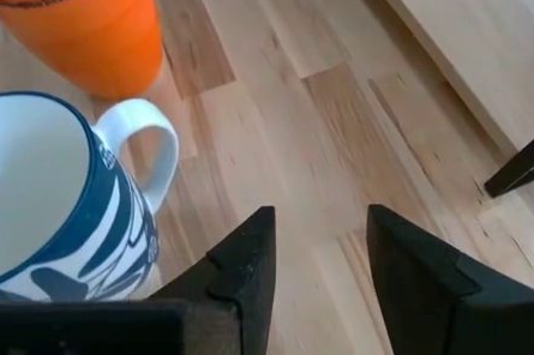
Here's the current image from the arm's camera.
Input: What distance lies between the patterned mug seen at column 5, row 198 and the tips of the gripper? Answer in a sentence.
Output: The patterned mug seen at column 5, row 198 is located 15.7 centimeters from the end effector's fingertips.
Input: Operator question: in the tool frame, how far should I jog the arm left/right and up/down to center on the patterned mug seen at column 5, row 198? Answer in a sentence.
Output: The sideways and vertical offset from the gripper's axis to the patterned mug seen at column 5, row 198 is 14.1 centimeters to the left and 2.5 centimeters down.
